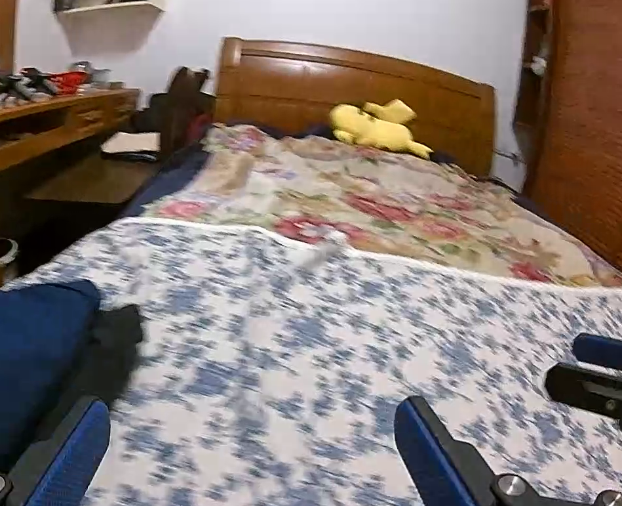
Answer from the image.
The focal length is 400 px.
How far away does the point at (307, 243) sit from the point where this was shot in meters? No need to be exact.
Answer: 0.8 m
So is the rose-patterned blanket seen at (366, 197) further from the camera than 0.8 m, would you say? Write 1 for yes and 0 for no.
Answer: 1
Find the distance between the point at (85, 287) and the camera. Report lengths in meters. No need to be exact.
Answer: 0.4 m
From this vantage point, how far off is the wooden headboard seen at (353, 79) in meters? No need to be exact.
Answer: 1.8 m
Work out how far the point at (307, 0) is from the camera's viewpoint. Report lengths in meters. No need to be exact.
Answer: 1.7 m
